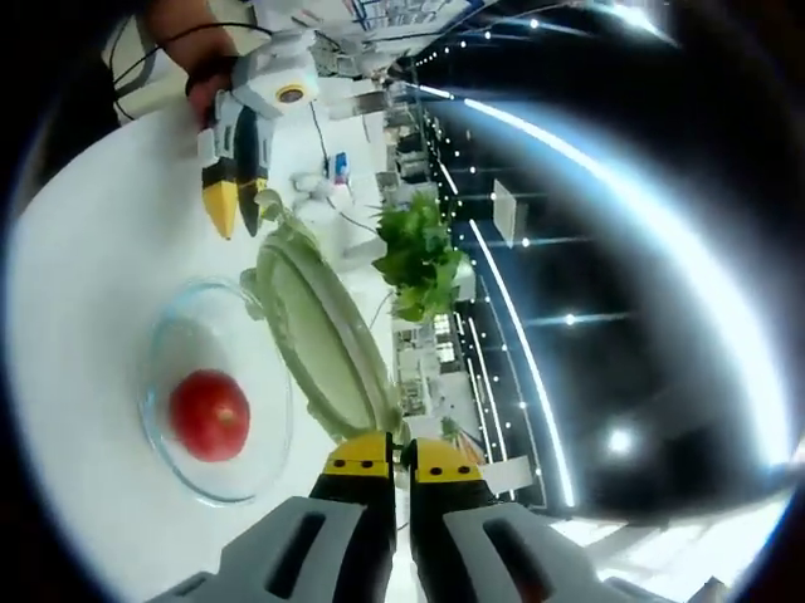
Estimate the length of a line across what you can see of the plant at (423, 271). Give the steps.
Physical size: about 28.2 cm
Opposite edges: (396, 209), (441, 311)
Size in the image = sqrt((441 - 396)^2 + (311 - 209)^2) = 111 px
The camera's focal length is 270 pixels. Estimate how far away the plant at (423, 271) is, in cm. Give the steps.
Distance from the camera = focal length * physical size / size in the image = 270 * 28.2 / 111 = 68.6 cm
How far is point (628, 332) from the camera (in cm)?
214.9
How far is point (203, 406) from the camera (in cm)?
12.9
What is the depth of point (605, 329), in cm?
251.1
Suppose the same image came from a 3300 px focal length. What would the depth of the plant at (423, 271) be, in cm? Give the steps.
Distance from the camera = focal length * physical size / size in the image = 3300 * 28.2 / 111 = 838.4 cm
